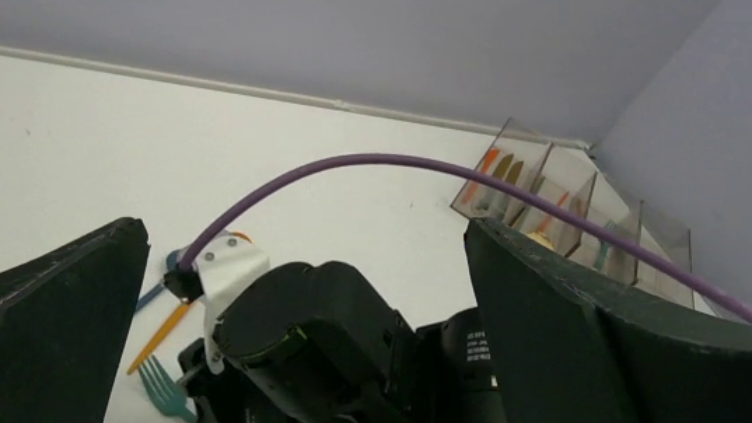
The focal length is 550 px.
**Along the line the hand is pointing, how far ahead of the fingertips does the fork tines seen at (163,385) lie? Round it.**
Approximately 0.06 m.

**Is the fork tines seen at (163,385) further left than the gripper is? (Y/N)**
Y

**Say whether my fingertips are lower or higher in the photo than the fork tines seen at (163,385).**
Higher.

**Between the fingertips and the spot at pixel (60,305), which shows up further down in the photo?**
The spot at pixel (60,305).

